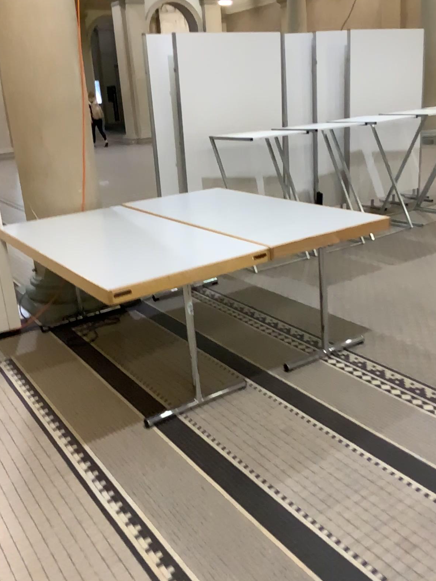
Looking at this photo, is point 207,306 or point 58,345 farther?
point 207,306

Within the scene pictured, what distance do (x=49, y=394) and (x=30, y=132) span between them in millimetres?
1813

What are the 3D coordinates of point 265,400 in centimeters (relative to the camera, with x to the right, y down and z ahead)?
(23, 54, 287)

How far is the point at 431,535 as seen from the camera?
1979mm

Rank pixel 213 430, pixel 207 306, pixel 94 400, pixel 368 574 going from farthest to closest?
1. pixel 207 306
2. pixel 94 400
3. pixel 213 430
4. pixel 368 574

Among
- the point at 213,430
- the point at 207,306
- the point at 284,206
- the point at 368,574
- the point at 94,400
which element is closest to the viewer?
the point at 368,574

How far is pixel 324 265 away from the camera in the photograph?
189 inches

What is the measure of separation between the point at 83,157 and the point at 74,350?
4.32 feet

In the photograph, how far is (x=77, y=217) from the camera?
369 centimetres

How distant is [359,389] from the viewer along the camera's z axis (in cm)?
292

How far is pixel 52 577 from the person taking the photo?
192cm

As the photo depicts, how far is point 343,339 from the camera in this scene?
137 inches

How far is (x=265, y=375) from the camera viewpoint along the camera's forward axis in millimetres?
3095

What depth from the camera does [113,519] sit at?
7.07 feet

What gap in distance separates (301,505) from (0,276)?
8.33 feet

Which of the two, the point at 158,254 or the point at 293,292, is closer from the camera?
the point at 158,254

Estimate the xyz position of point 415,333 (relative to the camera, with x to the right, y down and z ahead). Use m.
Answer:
(1.17, 0.26, 3.48)

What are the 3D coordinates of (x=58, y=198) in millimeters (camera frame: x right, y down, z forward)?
(-1091, -629, 3961)

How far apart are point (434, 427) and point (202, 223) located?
1611mm

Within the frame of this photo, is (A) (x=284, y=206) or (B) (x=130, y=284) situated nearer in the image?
(B) (x=130, y=284)

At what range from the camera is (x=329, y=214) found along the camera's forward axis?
3.46 meters

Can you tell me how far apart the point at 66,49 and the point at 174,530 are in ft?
9.86

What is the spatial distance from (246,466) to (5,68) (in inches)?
115
